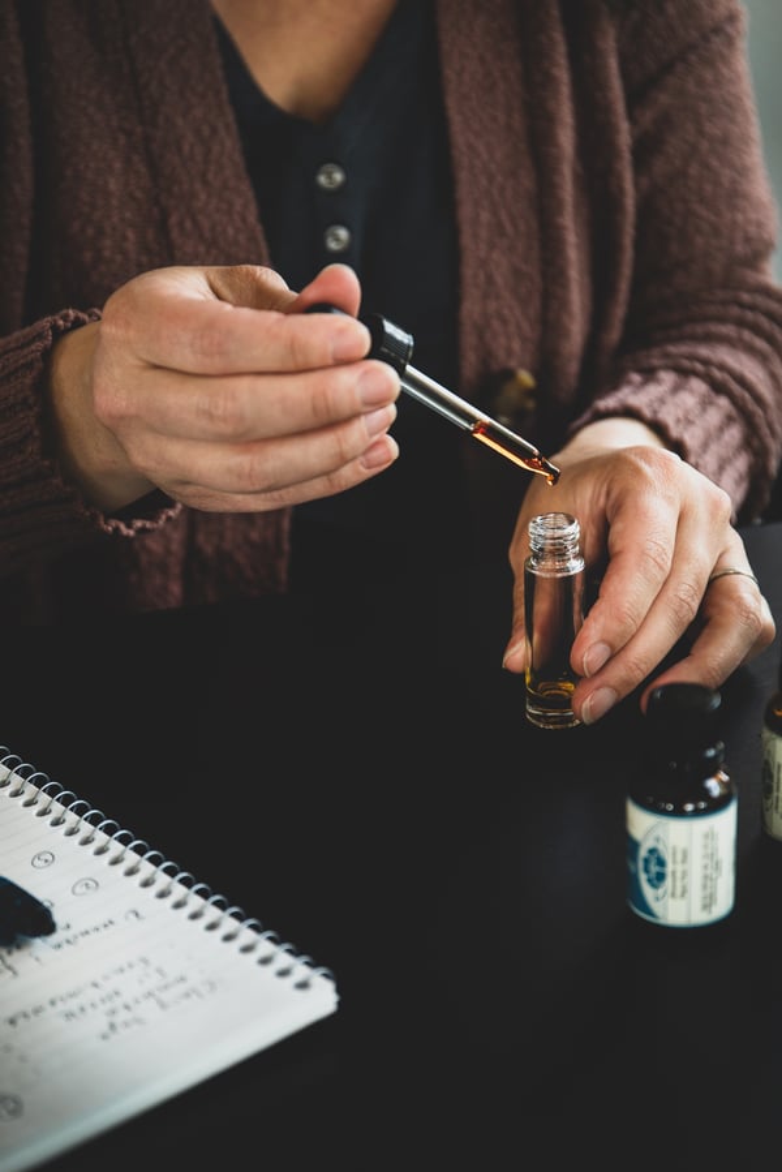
open gripper how much for the black dropper cap at <686, 725>?
2.2 centimeters.

Please tell me how long the small glass vial at <682, 814> is.
7.0 centimeters.

Let me know whether the small glass vial at <682, 814> exceeds 2 centimeters in width. Reply YES or NO.
YES.

